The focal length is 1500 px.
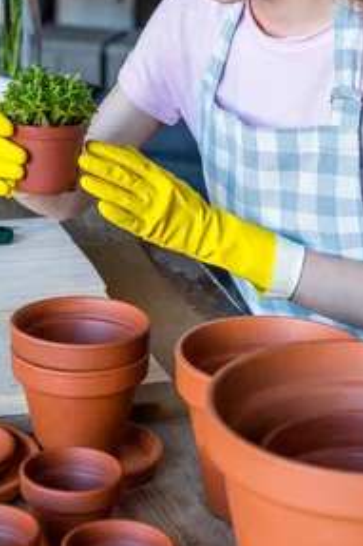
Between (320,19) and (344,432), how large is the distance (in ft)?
2.58

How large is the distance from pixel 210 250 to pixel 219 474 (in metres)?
0.40

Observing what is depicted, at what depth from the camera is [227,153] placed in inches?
69.6

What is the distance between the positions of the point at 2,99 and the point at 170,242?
241 mm

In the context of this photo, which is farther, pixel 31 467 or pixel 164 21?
pixel 164 21

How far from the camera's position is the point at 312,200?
1707mm

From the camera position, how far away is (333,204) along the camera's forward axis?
170 centimetres

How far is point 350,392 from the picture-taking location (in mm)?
1039

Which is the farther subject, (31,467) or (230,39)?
(230,39)

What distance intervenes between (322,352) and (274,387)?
46 millimetres

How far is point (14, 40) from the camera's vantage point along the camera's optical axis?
2.22 meters

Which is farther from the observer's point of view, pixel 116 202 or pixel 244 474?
pixel 116 202

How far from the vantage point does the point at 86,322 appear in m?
1.21

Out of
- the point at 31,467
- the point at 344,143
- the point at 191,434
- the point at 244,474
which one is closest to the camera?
the point at 244,474

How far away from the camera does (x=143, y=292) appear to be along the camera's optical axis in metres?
1.68

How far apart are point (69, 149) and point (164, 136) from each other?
5.65 feet

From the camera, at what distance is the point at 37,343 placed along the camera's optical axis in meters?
1.12

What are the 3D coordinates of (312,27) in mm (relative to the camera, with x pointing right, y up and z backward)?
(151, 282, -1718)

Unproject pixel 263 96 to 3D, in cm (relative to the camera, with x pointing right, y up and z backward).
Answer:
(10, 21, -175)

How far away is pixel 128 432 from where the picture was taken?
50.0 inches

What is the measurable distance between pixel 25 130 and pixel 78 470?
0.50 m

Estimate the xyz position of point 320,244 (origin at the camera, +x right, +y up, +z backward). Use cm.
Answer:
(16, 3, -172)

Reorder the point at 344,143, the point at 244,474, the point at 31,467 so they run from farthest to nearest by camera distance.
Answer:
1. the point at 344,143
2. the point at 31,467
3. the point at 244,474
